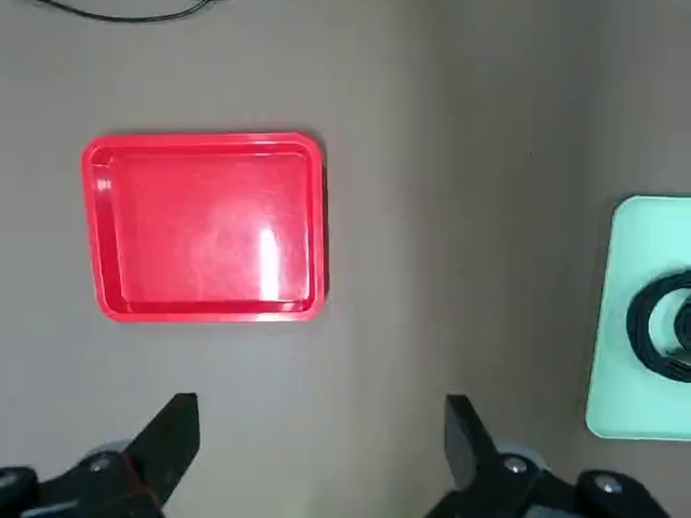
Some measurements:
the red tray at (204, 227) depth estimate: 61.7 centimeters
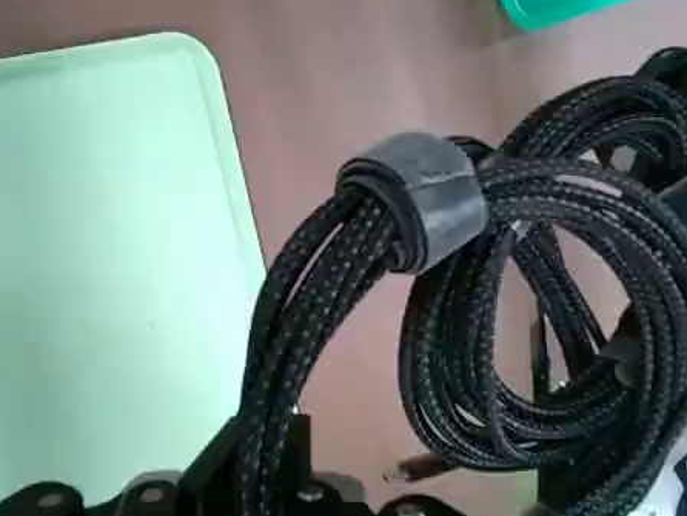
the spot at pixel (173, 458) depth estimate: 48.1 centimeters
